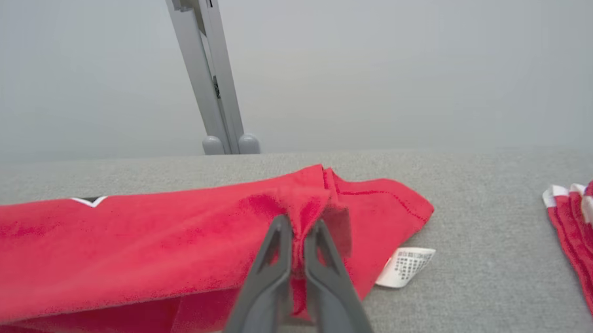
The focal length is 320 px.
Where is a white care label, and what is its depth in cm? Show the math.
Pixel: (407, 266)
Edges: (386, 287), (419, 247)
Apparent span = √((419 - 386)² + (287 - 247)²) = 52 px
True span ≈ 3.3 cm
Distance from the camera = focal length · true span / apparent span = 320 · 3.3 / 52 = 20.3 cm
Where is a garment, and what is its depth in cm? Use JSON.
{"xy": [64, 245], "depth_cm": 16.7}
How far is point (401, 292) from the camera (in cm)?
20.0
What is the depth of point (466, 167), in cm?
30.0
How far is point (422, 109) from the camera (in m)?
0.589
